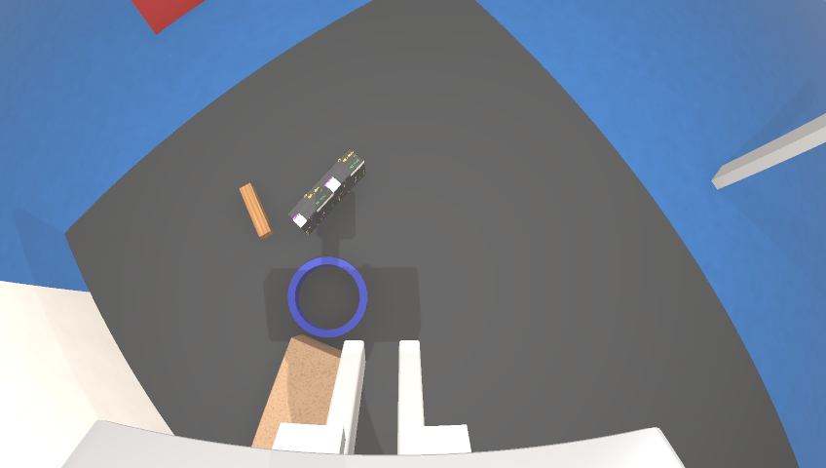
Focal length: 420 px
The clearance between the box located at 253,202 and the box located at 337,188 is 3 cm.
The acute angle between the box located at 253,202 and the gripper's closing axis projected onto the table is 63°.
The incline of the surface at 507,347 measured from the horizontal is 0°.
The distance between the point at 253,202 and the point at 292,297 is 13 cm.
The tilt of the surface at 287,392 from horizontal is 0°.
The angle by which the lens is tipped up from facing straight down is 11°.
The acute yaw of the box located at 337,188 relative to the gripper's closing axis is 48°.
